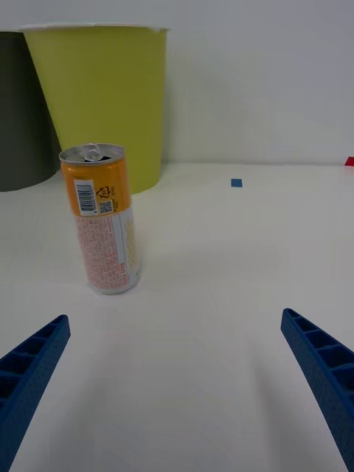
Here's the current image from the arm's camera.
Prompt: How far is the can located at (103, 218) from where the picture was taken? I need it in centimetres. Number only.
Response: 23.3

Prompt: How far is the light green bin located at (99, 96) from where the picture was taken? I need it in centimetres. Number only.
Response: 37.8

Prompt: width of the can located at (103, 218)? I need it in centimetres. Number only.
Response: 4.5

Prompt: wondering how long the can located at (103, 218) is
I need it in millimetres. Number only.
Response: 140

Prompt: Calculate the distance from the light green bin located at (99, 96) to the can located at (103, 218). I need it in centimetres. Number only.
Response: 22.8

